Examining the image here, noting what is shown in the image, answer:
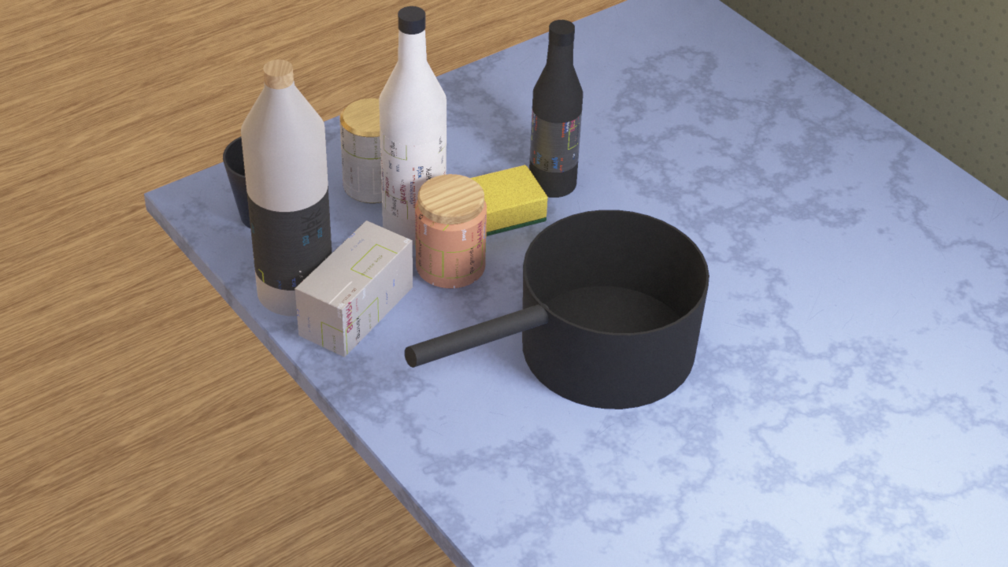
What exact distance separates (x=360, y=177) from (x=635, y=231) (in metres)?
0.353

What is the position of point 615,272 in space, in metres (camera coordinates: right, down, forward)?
(0.128, -0.012, 1.915)

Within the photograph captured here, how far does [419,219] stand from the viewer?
1.872 meters

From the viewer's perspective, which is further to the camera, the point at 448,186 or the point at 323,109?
the point at 323,109

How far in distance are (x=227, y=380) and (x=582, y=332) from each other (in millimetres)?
1403

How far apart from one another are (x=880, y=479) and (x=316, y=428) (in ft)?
4.549

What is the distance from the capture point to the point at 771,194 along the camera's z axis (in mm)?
2066

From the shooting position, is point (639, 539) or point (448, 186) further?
point (448, 186)

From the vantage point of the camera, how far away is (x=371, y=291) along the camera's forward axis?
1833 mm

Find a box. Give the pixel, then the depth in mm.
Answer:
[354, 288], 1813 mm

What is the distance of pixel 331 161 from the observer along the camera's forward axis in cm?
208.9

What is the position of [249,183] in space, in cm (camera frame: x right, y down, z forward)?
(-27.2, -10.6, 177.9)

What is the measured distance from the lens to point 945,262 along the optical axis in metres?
1.981

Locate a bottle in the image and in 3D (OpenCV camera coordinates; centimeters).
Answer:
(285, 188), at (-23.1, -10.0, 175.7)

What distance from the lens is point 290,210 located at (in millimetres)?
1778

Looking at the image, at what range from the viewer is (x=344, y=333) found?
1815mm

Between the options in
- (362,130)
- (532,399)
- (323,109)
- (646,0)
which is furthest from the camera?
(323,109)

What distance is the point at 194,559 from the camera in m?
2.699

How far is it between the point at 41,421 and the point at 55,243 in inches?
18.59
